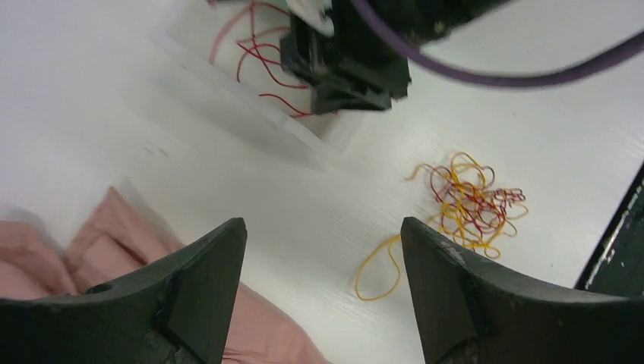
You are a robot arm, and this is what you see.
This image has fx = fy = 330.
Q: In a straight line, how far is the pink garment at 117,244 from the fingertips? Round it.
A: 10 inches
